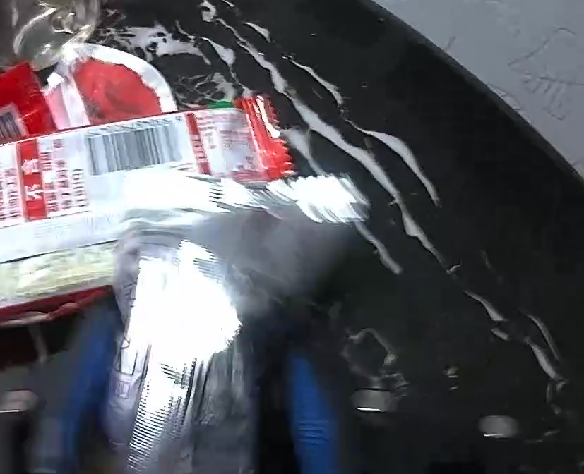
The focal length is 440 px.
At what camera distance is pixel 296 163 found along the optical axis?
6.31 inches

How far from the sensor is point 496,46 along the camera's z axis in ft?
1.326

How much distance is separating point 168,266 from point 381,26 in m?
0.170

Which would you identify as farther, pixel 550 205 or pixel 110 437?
pixel 550 205

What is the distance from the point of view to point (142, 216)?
10.6cm

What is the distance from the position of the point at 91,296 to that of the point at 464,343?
11.4 cm

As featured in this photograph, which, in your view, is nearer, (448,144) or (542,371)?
(542,371)

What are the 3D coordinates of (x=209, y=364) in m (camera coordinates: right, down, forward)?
(-0.016, 0.025, 0.083)

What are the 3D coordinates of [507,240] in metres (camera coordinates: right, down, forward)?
(0.079, 0.003, 0.145)

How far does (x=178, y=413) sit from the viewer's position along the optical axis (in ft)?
0.261

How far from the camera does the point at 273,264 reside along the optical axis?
9.6 centimetres

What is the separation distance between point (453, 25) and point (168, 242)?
46.0 centimetres

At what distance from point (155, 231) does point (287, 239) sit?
0.101 ft

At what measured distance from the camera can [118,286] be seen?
96 mm

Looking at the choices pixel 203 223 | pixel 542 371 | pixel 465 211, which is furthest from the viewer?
pixel 465 211

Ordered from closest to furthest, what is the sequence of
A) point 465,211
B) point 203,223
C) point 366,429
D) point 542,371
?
point 366,429
point 203,223
point 542,371
point 465,211

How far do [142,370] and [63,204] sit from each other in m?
0.060

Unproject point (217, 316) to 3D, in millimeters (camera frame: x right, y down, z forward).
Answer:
(-15, 16, 86)

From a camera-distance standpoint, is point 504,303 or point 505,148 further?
point 505,148

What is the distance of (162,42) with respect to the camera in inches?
7.71

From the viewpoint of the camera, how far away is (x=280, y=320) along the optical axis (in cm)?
9.7

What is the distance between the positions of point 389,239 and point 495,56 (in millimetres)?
378

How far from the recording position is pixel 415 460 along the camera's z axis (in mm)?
66
